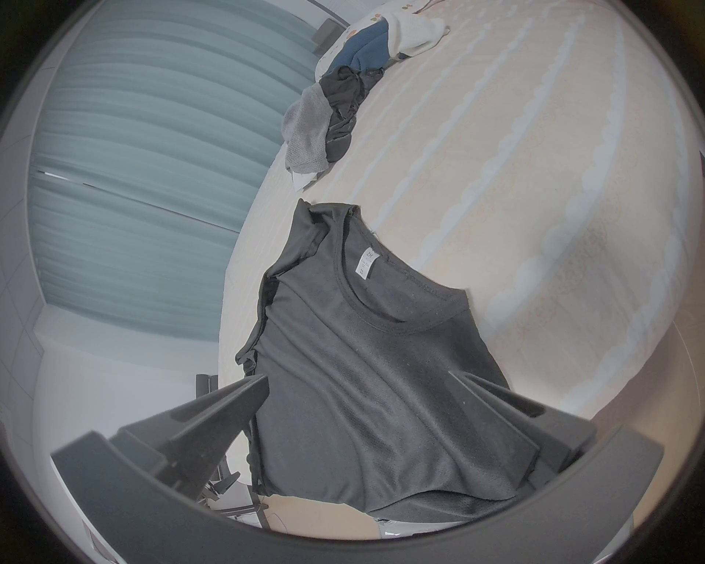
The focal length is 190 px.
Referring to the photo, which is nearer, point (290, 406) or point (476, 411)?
point (476, 411)

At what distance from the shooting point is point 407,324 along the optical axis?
14.9 cm

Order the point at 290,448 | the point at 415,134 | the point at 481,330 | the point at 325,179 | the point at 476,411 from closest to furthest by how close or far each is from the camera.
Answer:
the point at 476,411 → the point at 481,330 → the point at 415,134 → the point at 290,448 → the point at 325,179

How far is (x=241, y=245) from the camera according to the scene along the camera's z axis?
39.26 inches

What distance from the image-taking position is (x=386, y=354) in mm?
146

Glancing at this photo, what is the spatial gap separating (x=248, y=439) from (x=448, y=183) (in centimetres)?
59.6

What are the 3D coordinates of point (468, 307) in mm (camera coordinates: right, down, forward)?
(79, 17, 116)

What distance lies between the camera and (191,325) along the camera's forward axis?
1.815 m

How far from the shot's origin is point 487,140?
4.83 inches

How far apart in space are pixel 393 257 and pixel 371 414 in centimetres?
14.6

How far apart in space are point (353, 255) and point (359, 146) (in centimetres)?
20.2

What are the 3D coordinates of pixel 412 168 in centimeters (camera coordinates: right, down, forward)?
(6.7, -12.4, 18.4)

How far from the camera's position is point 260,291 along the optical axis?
36.8cm

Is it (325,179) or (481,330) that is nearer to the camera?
(481,330)

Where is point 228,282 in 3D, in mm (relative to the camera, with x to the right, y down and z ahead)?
(-821, 0, 1128)

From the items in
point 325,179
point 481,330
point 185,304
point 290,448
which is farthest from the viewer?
point 185,304

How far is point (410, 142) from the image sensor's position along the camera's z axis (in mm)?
193

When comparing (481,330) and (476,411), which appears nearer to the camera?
(476,411)

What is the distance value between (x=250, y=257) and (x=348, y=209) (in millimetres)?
581

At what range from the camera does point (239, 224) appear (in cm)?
142.6

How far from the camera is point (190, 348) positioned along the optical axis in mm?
1850

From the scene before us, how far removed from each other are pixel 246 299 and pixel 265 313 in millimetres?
259

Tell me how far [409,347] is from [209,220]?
1753 millimetres
